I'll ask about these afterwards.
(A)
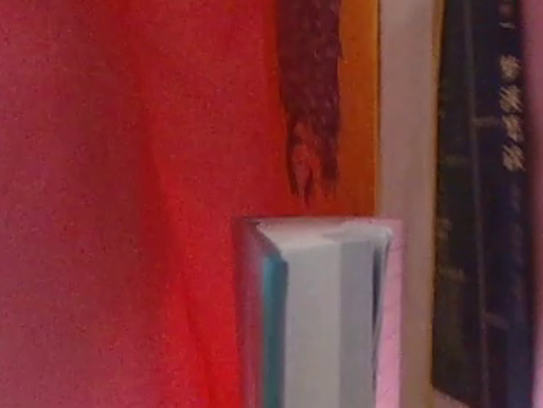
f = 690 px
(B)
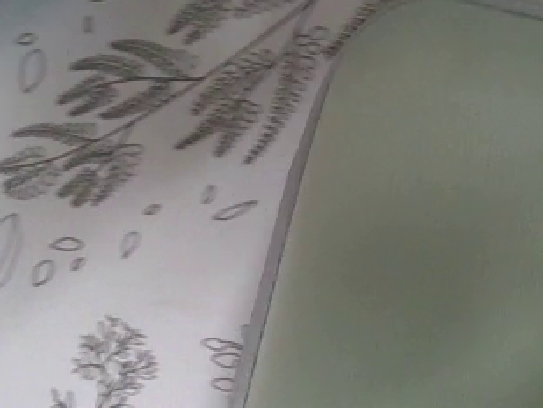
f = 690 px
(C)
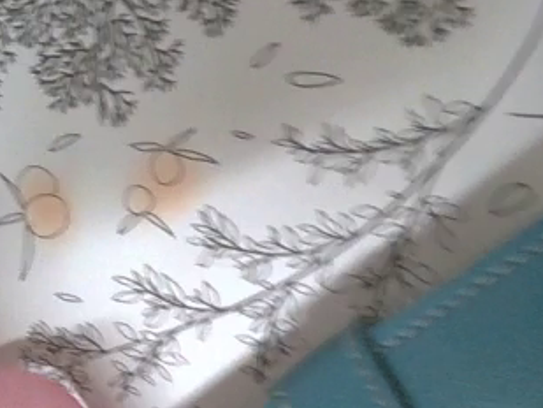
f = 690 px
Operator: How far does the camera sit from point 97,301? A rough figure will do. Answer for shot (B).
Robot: roughly 15 centimeters
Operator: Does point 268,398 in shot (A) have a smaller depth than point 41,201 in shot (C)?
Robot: yes
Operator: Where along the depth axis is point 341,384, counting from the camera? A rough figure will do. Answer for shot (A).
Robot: roughly 6 centimeters
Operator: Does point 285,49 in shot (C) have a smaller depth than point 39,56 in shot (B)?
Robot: yes
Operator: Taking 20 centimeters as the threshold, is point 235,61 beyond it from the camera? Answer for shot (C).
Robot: no
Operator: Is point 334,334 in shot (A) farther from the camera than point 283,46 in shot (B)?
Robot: no
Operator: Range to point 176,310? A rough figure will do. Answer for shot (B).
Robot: roughly 14 centimeters
